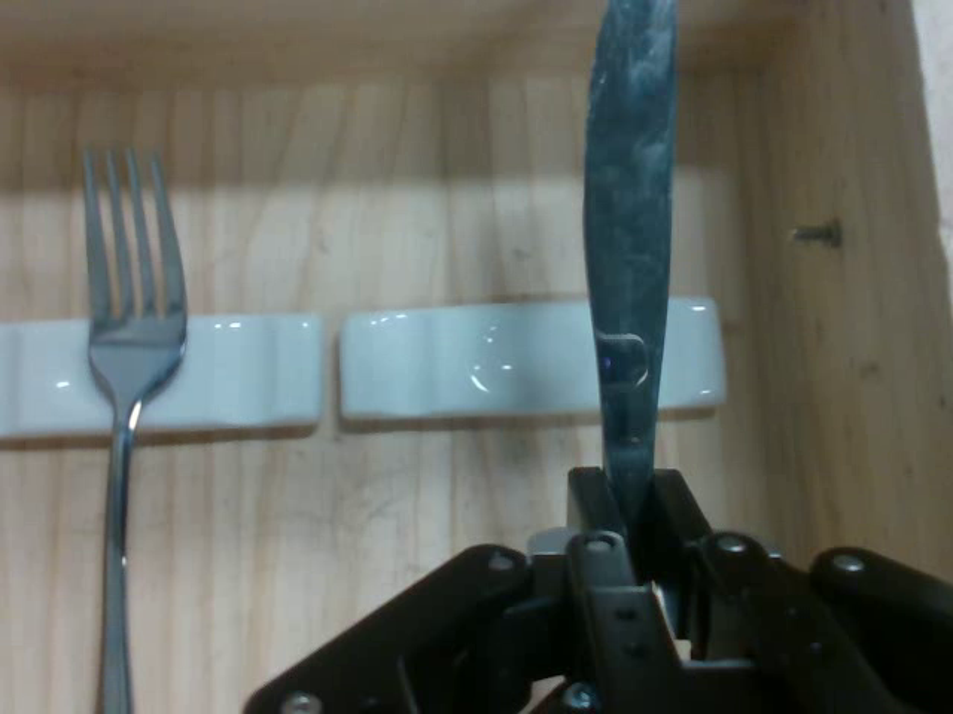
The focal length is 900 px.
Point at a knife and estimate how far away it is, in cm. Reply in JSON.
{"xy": [630, 125], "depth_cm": 17.1}
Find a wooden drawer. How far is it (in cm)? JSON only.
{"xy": [368, 155], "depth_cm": 29.4}
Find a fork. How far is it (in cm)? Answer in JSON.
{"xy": [137, 342], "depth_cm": 26.8}
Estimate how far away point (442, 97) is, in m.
0.298
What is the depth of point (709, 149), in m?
0.294
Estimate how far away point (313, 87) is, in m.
0.298
